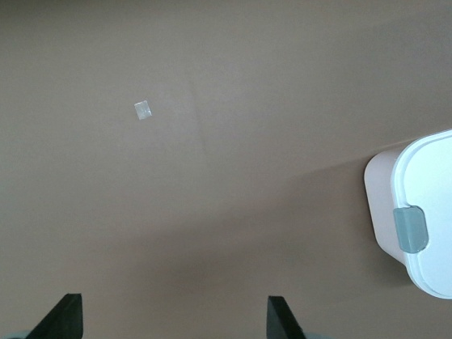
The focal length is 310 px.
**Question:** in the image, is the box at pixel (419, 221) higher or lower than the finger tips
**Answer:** Higher.

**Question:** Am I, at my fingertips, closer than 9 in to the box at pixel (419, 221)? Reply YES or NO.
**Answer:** NO.

